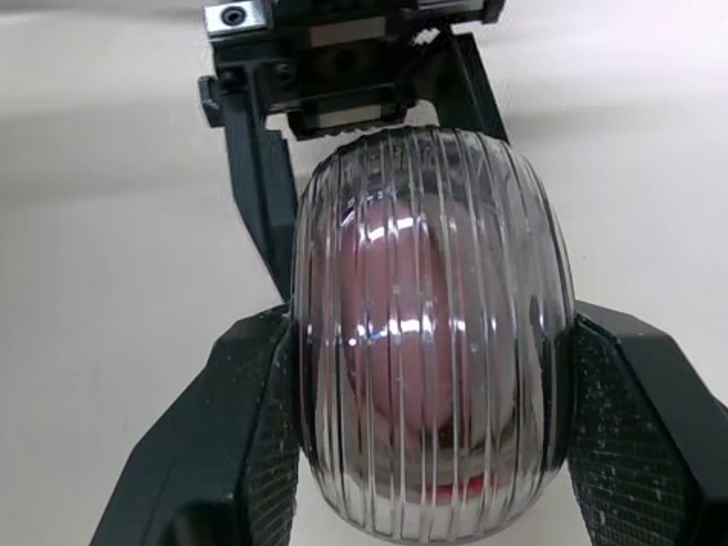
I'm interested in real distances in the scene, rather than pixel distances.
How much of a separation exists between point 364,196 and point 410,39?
77 millimetres

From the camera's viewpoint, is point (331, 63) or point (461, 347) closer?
point (461, 347)

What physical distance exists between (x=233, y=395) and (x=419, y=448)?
2.7 centimetres

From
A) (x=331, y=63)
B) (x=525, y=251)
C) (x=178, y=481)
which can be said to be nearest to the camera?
(x=178, y=481)

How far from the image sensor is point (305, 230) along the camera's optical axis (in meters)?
0.097

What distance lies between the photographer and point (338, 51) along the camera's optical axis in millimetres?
147

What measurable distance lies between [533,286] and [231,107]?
0.092 metres

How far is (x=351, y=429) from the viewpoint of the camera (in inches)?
3.28

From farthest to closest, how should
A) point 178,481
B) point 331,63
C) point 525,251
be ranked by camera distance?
point 331,63 > point 525,251 > point 178,481

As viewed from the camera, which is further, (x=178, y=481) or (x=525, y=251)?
(x=525, y=251)

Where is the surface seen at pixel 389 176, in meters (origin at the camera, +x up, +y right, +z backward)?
(0.015, 0.004, -0.092)

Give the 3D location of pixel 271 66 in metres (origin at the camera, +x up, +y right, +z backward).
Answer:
(0.050, -0.022, -0.145)

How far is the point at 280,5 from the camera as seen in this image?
0.430ft

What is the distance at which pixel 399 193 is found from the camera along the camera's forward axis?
0.291ft

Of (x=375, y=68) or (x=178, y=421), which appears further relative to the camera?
(x=375, y=68)

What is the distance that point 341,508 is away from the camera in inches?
3.53

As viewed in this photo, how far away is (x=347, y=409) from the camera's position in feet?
0.273

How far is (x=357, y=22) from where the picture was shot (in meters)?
0.135

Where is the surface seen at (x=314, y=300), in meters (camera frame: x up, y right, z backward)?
(-0.004, -0.007, -0.089)

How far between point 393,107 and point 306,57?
0.032 m

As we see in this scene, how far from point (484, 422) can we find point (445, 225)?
0.091 feet

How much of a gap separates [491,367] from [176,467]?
0.042 metres

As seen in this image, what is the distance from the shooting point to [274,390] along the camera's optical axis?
0.076 metres
